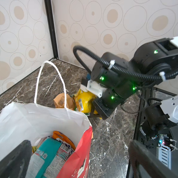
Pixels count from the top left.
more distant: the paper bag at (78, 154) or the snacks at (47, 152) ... the snacks
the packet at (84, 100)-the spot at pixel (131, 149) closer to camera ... the spot at pixel (131, 149)
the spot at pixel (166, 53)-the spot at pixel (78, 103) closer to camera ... the spot at pixel (166, 53)
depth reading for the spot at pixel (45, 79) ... 644 millimeters
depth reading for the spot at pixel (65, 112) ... 232 millimeters
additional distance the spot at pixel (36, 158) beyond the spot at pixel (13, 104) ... 72 millimeters
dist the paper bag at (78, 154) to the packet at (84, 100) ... 195 millimeters
